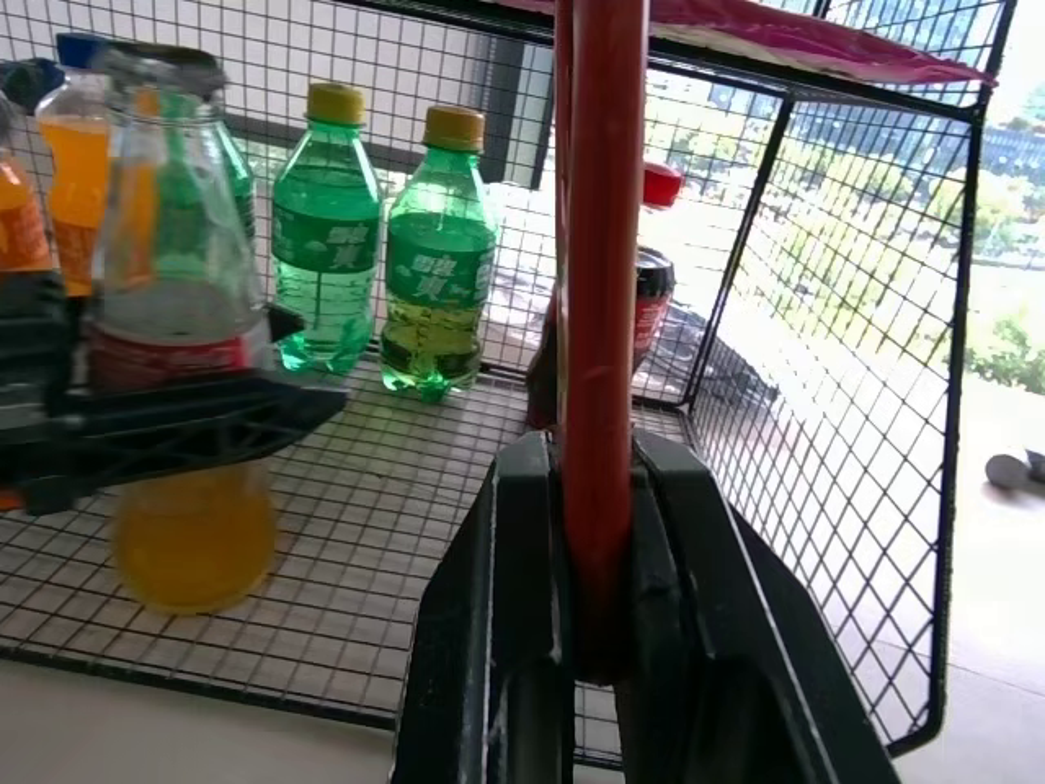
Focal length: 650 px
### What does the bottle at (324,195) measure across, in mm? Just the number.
55

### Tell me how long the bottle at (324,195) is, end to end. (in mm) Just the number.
153

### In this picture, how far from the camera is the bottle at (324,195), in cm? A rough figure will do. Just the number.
34

